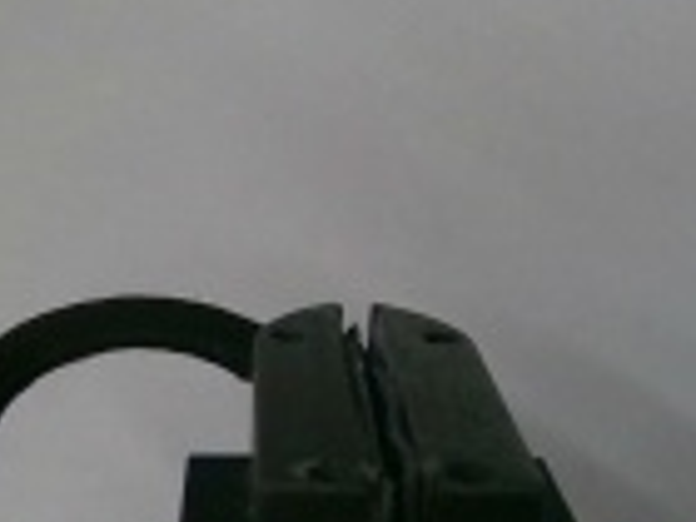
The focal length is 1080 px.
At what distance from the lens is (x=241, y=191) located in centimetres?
18.4

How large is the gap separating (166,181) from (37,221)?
0.082 feet

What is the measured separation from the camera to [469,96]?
18.3 centimetres

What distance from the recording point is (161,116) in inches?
7.69

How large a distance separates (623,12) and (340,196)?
5.5 centimetres

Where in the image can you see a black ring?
(12, 464)

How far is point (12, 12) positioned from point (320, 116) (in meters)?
0.074

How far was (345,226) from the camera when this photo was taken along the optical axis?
0.176m

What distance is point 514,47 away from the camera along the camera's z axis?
7.29 inches

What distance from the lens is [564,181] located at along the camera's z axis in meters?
0.171

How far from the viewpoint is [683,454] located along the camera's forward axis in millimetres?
148

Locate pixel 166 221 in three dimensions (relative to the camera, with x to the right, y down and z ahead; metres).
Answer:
(-0.031, -0.007, 0.184)

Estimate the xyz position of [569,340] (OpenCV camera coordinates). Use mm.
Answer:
(31, 12, 159)

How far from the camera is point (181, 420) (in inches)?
6.53
